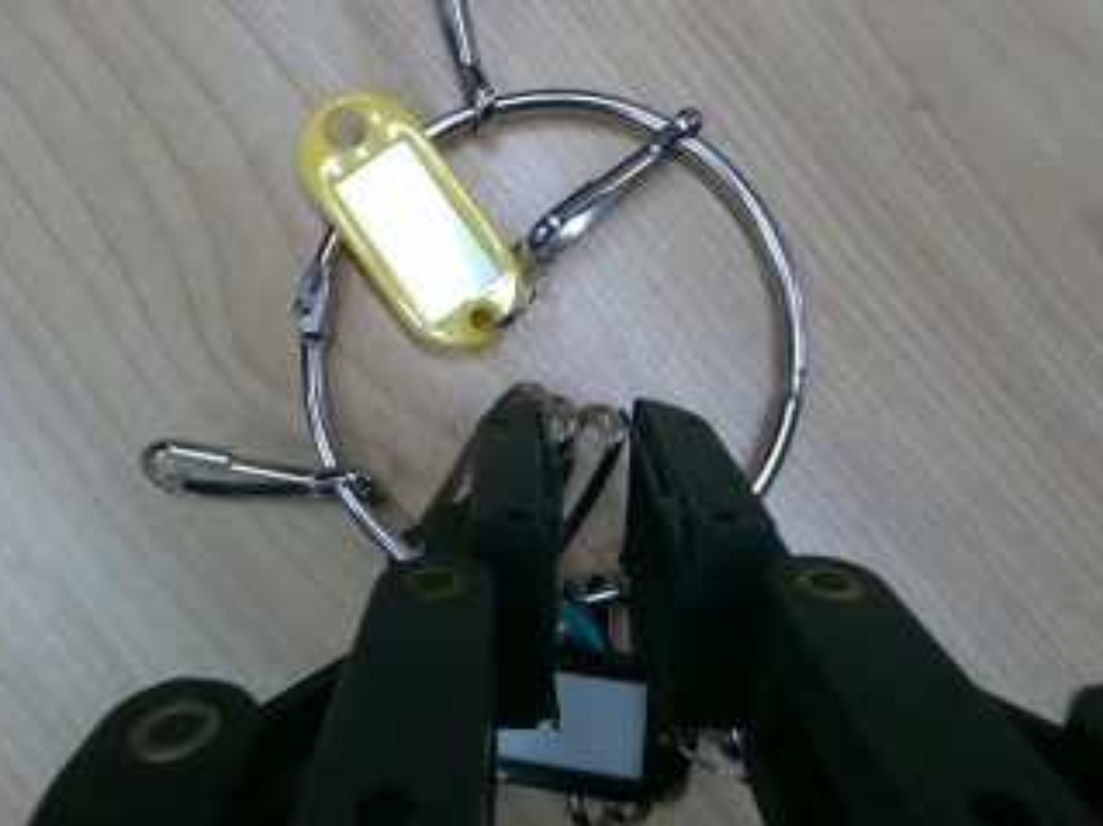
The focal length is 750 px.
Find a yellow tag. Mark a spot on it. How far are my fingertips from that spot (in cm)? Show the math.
Where the fingertips would meet: at (580, 458), depth: about 11.2 cm
Yellow tag: at (437, 260), depth: about 12.6 cm
Ahead = object depth - fingertip depth = 12.6 - 11.2 = 1.4 cm
Right of the fingertips: about -2.3 cm
Down from the fingertips: about -3.2 cm
Total distance = sqrt(ahead^2 + right^2 + down^2) = sqrt(1.4^2 + (-2.3)^2 + (-3.2)^2) = 4.2 cm
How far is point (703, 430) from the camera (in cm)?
9.2
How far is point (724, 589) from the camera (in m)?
0.073
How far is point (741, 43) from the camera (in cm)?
13.5
